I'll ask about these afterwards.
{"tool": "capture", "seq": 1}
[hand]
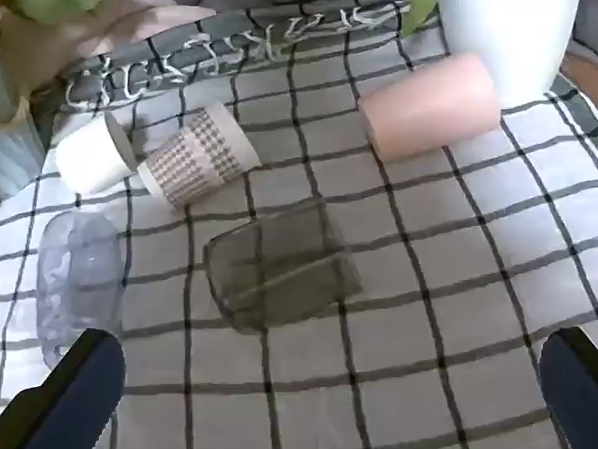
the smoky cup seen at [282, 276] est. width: 11 cm
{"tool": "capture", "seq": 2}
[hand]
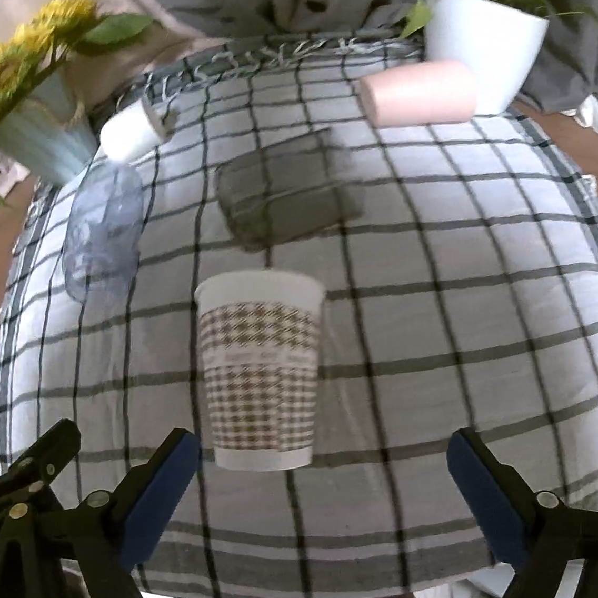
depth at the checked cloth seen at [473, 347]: 20 cm
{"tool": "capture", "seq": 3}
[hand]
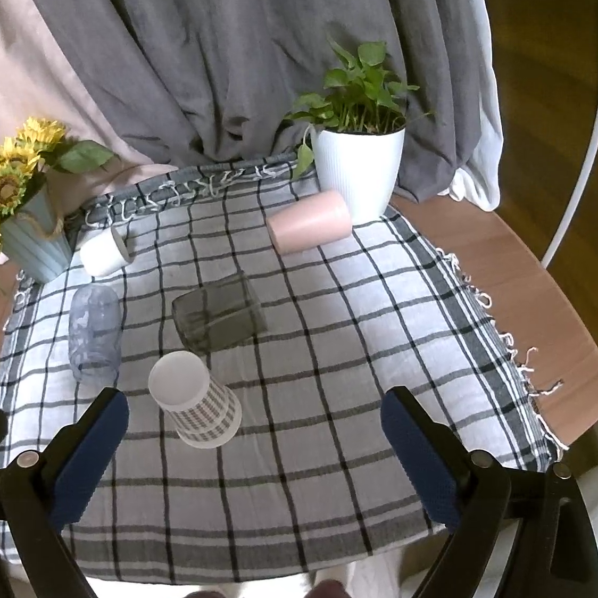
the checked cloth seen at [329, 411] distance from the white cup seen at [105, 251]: 39 cm
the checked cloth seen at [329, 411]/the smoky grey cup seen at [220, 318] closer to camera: the checked cloth
